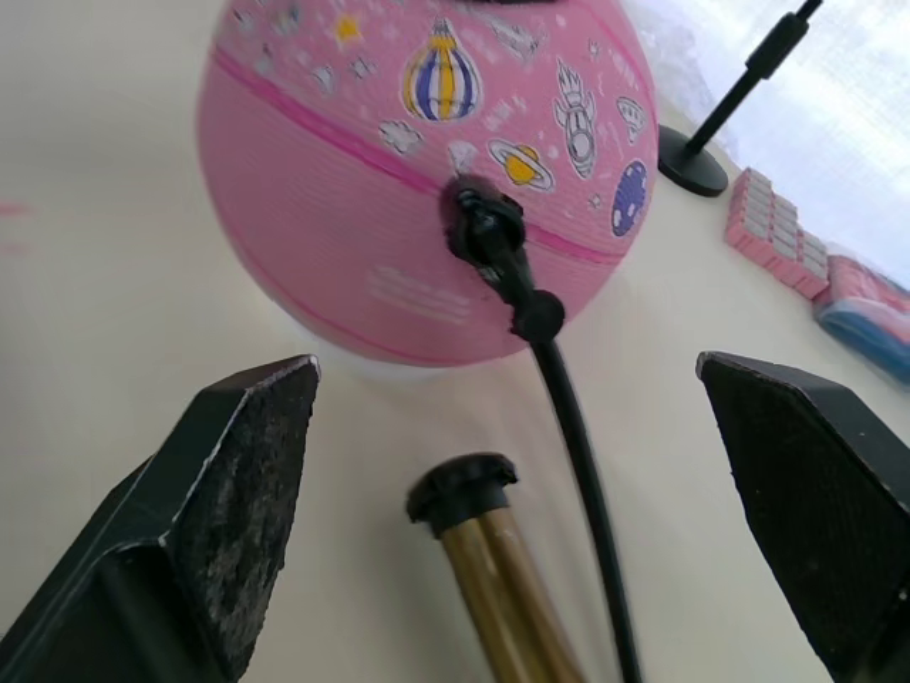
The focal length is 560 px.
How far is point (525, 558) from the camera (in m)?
0.191
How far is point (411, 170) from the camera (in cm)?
15.3
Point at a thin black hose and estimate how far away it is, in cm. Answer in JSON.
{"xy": [548, 356], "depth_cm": 16.2}
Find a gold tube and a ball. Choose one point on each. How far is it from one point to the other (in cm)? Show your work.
Gold tube: at (509, 605), depth: about 18.1 cm
Ball: at (346, 107), depth: about 15.0 cm
Gap in the image plane: about 15.7 cm
Depth gap = 18.1 - 15.0 = 3.1 cm
Straight-line distance = sqrt(gap in the image plane^2 + depth gap^2) = sqrt(15.7^2 + 3.1^2) = 16.0 cm
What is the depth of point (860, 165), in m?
0.586
